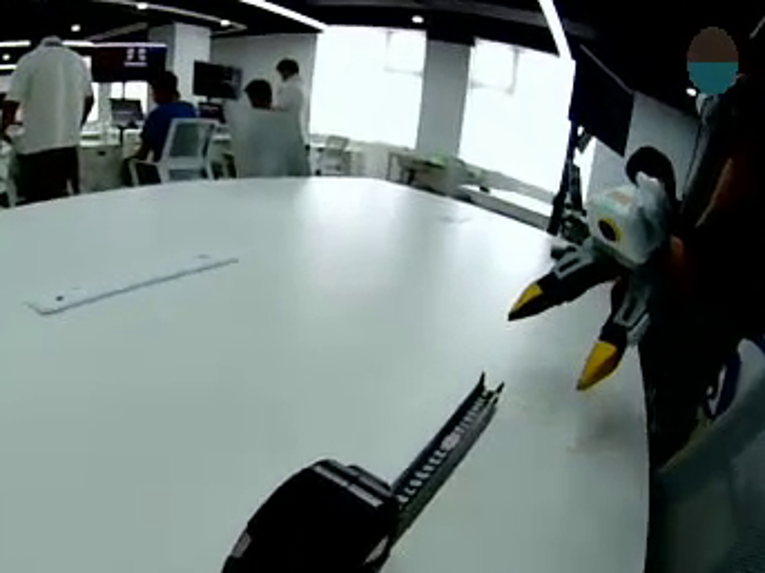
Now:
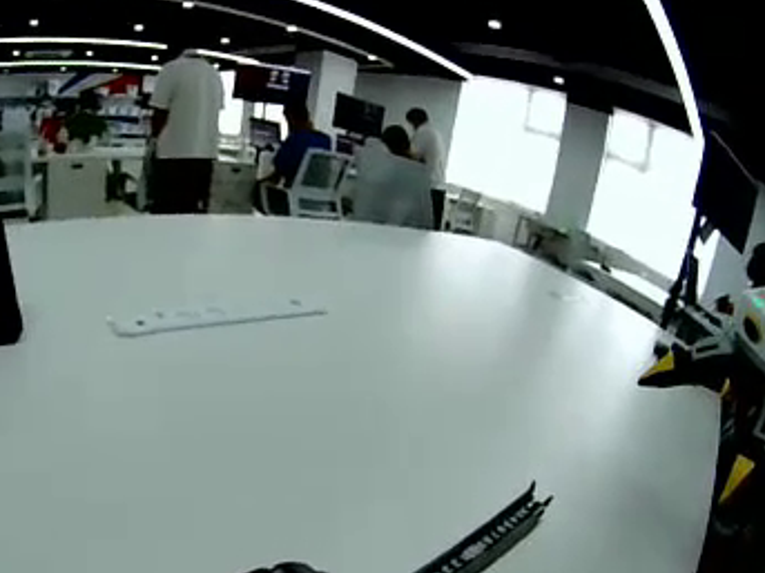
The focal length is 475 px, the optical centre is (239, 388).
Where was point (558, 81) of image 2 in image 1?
[417, 20]
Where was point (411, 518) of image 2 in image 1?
[380, 425]
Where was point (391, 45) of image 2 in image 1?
[244, 8]
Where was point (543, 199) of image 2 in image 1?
[411, 134]
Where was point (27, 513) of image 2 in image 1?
[7, 503]
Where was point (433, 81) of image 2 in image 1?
[288, 37]
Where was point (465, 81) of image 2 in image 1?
[320, 32]
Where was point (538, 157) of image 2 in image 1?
[402, 95]
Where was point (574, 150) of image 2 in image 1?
[438, 84]
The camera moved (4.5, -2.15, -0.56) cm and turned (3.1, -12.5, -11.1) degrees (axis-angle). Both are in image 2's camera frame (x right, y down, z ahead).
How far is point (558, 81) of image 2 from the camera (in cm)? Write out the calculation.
In image 1: (417, 20)
Lens distortion: too large to triangulate
Depth by eye: about 394.9 cm
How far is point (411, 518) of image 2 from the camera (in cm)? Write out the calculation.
In image 1: (380, 425)
Lens distortion: too large to triangulate
Depth by eye: about 32.0 cm
